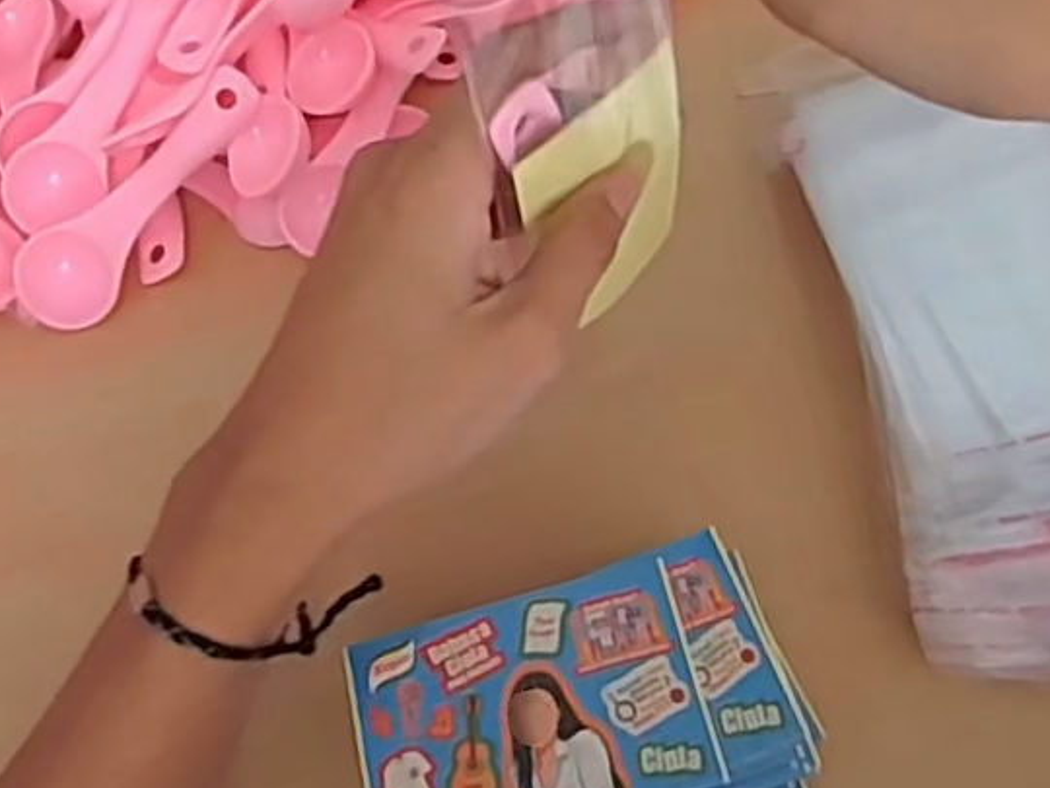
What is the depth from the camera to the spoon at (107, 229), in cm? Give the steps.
Edges: (20, 307), (260, 96)
Physical size parallel to the image plane ~ 11.4 cm
Size in pixels = sqrt((260 - 20)**2 + (307 - 96)**2) = 320 px
Focal length ~ 1150 px
Depth = focal length * physical size / size in pixels = 1150 * 11.4 / 320 = 41.0 cm
